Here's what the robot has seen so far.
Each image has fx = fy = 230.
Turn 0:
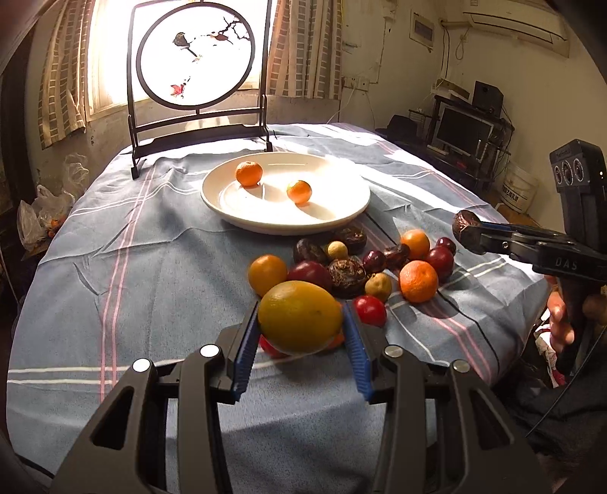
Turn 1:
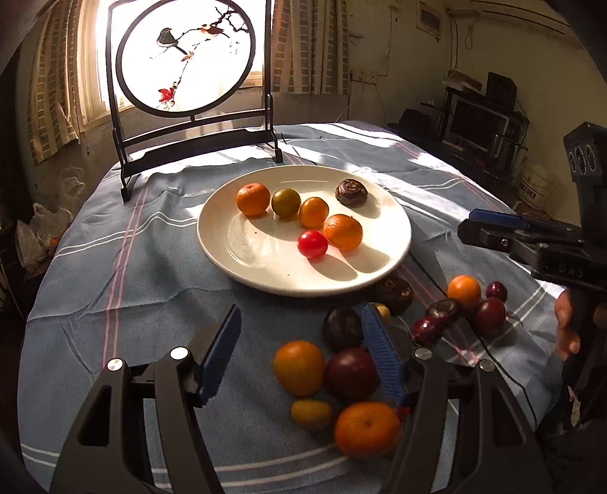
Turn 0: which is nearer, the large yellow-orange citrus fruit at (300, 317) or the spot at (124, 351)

The large yellow-orange citrus fruit at (300, 317)

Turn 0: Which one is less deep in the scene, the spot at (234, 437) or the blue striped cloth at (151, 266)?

The spot at (234, 437)

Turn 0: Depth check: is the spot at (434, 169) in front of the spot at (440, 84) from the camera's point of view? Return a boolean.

True

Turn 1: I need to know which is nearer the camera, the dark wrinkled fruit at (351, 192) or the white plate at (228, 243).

The white plate

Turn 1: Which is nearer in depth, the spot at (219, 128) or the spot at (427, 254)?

The spot at (427, 254)

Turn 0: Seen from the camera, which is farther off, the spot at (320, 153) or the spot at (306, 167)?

The spot at (320, 153)

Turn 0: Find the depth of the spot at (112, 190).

~35.6 cm

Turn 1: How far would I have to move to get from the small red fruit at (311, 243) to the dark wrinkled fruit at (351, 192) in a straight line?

~12.4 cm

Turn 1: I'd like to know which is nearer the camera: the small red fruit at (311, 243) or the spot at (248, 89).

The small red fruit at (311, 243)

